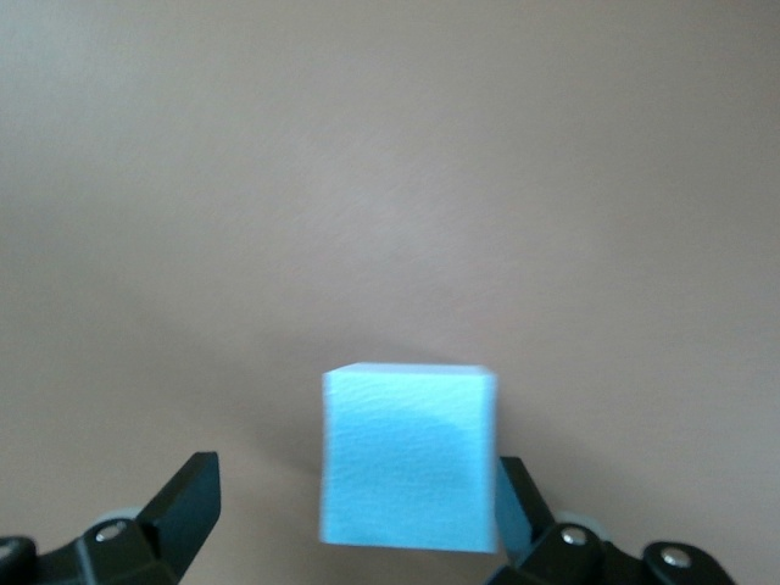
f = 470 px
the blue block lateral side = right
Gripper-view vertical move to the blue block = up
